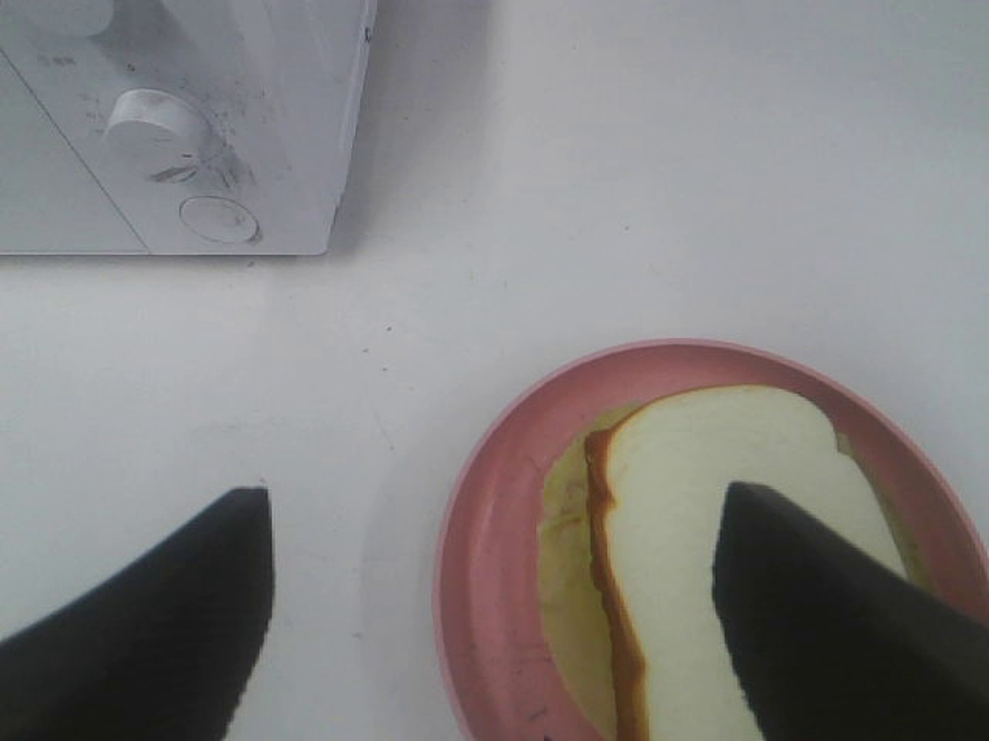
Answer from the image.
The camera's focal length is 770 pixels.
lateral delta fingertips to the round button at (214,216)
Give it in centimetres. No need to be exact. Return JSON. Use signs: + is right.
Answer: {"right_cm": -13}
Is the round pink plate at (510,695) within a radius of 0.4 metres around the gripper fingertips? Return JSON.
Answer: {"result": true}
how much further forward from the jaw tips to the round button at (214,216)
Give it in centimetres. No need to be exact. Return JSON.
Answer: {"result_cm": 27}
